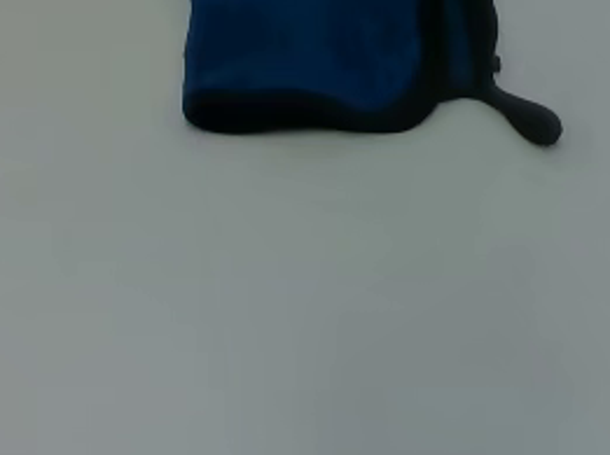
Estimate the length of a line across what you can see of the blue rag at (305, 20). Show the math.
Physical size ≈ 12.4 cm
Endpoints: (193, 15), (497, 29)
Apparent size = √((497 - 193)² + (29 - 15)²) = 304 px
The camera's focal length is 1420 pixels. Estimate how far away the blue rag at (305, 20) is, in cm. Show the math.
Depth = focal length · physical size / apparent size = 1420 · 12.4 / 304 = 57.9 cm
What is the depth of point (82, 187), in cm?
55.1
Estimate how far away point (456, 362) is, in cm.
50.7
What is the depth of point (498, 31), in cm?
58.9
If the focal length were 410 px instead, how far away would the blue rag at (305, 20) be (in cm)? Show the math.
Depth = focal length · physical size / apparent size = 410 · 12.4 / 304 = 16.7 cm
